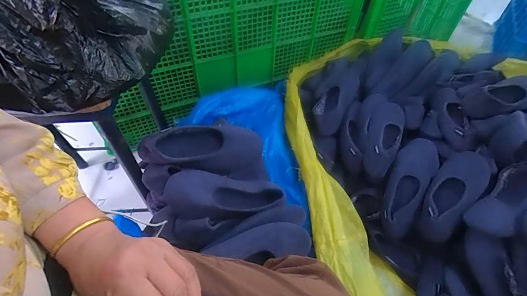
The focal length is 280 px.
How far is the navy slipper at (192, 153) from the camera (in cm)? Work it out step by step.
Edge pixels: (137, 152), (262, 147)
True size across the line of sight ≈ 26.7 cm
Size in pixels = √((262 - 137)² + (152 - 147)²) = 125 px
Depth = focal length · true size / size in pixels = 280 · 26.7 / 125 = 59.8 cm
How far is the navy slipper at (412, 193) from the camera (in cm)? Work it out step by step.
Edge pixels: (430, 140), (385, 233)
True size across the line of sight ≈ 27.9 cm
Size in pixels = √((430 - 385)² + (233 - 140)²) = 103 px
Depth = focal length · true size / size in pixels = 280 · 27.9 / 103 = 75.8 cm
